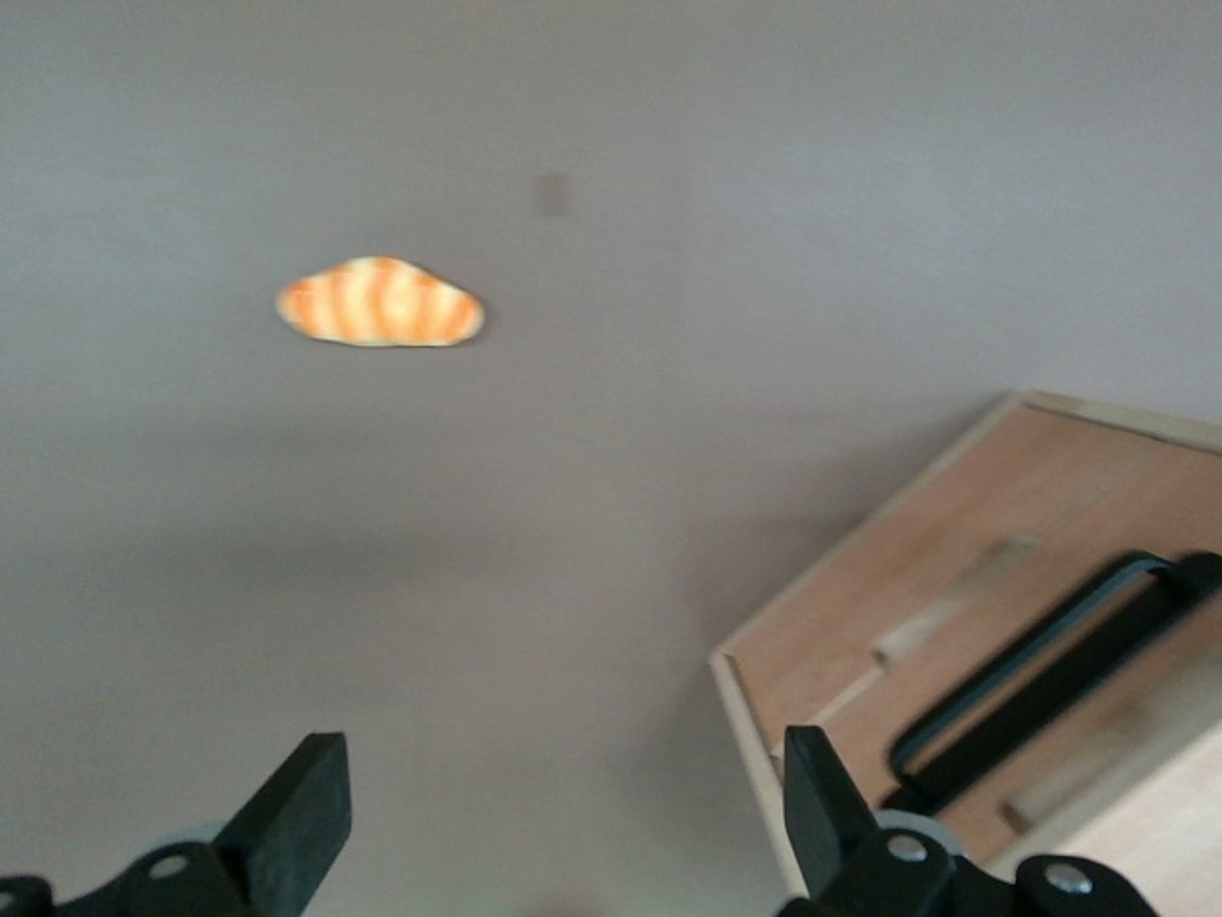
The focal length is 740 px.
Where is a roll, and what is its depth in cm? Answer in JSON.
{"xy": [380, 304], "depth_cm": 53.7}
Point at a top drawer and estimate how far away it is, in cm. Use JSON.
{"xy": [917, 623], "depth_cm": 45.1}
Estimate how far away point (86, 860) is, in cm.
64.7
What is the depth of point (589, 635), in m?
0.620
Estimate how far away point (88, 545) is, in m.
0.583
